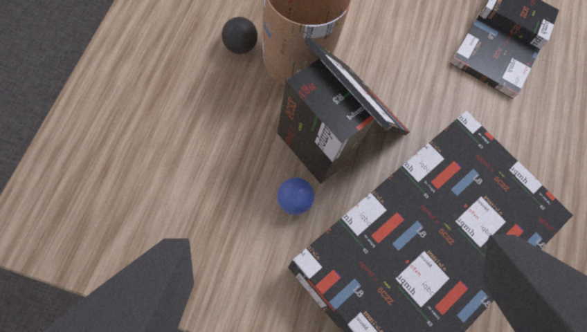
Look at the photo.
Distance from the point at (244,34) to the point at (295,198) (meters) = 0.20
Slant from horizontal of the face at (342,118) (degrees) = 0
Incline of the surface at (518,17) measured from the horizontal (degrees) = 13
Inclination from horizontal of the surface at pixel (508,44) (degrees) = 0
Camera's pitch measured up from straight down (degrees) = 21
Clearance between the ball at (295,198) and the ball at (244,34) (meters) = 0.17
